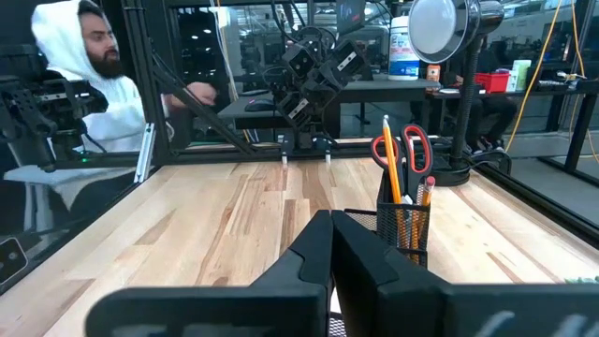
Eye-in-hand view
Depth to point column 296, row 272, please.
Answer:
Roughly 6.2 centimetres.
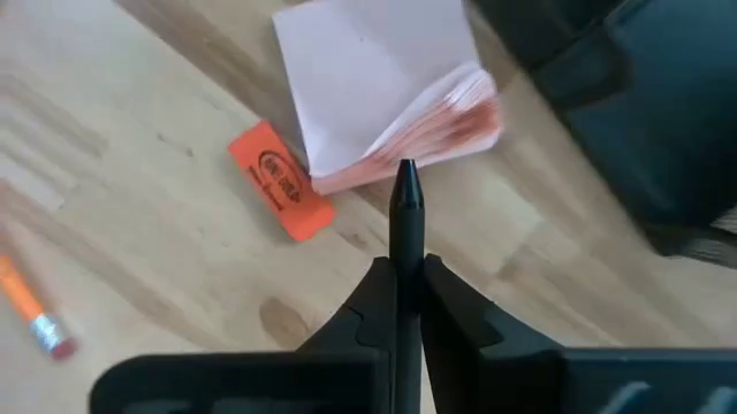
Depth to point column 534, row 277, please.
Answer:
Roughly 16.3 centimetres.
